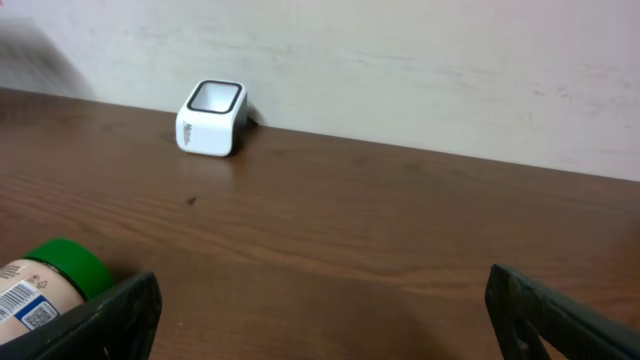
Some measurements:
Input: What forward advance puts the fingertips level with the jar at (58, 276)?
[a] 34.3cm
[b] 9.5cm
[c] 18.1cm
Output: b
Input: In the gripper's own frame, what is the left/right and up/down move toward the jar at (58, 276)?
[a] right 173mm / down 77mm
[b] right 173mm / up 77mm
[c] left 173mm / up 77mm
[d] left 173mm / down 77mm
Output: d
